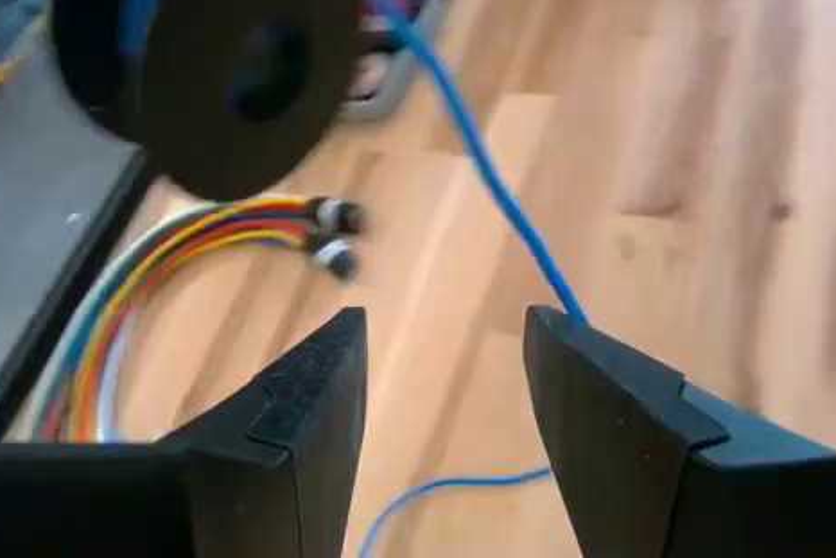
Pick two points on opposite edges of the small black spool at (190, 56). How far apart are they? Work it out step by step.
Actual size ≈ 6.8 cm
Edge pixels: (56, 56), (357, 56)
Apparent size = 357 - 56 = 301 px
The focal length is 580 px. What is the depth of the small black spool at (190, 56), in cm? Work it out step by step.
Depth = focal length * actual size / apparent size = 580 * 6.8 / 301 = 13.1 cm
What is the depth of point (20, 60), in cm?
263.7
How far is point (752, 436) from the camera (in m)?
0.06
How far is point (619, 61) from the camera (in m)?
0.37
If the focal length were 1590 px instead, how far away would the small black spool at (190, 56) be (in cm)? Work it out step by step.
Depth = focal length * actual size / apparent size = 1590 * 6.8 / 301 = 35.9 cm
